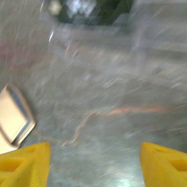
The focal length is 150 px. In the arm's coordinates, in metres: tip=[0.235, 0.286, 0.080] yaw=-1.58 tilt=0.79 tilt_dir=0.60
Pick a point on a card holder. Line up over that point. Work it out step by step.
Card holder: pixel (4, 126)
Spot straight below the gripper: (128, 137)
Gap right in the picture ~ -0.167 m
Gap up in the picture ~ 0.007 m
Picture right, in the arm's axes = (cos(yaw), sin(yaw)) = (cos(-1.58), sin(-1.58)) = (-0.009, -1.000)
Picture up, in the arm's axes = (-sin(yaw), cos(yaw)) = (1.000, -0.009)
Move = gap right * picture right + gap up * picture up = -0.167 * (-0.009, -1.000) + 0.007 * (1.000, -0.009) = (0.009, 0.167) m
Target = tip + move = (0.235, 0.286) + (0.009, 0.167) = (0.244, 0.453) m
Distance to move = sqrt(0.009**2 + 0.167**2) = 0.167 m
Lined up already (within 0.02 m)? 0.167 >= 0.02, so no
